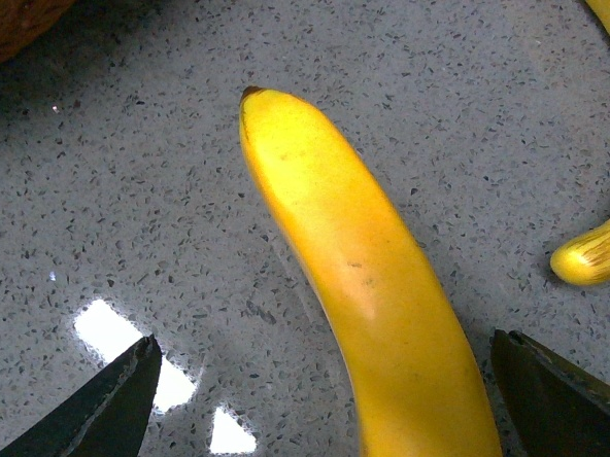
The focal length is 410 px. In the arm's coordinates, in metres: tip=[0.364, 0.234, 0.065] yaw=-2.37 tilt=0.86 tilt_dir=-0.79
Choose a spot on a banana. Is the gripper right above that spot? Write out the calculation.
Banana: at (363, 278)
Going straight down, the gripper lands at: (303, 358)
Gap right in the picture: about 0.012 m
Gap up in the picture: about 0.017 m
Picture right, in the arm's axes = (cos(yaw), sin(yaw)) = (cos(-2.37), sin(-2.37)) = (-0.717, -0.697)
Picture up, in the arm's axes = (-sin(yaw), cos(yaw)) = (0.697, -0.717)
Move = gap right * picture right + gap up * picture up = 0.012 * (-0.717, -0.697) + 0.017 * (0.697, -0.717) = (0.003, -0.021) m
Target = tip + move = (0.364, 0.234) + (0.003, -0.021) = (0.367, 0.213) m
Length of the move = sqrt(0.003^2 + (-0.021)^2) = 0.021 m
Lined up (within 0.02 m)? 0.021 >= 0.02, so no
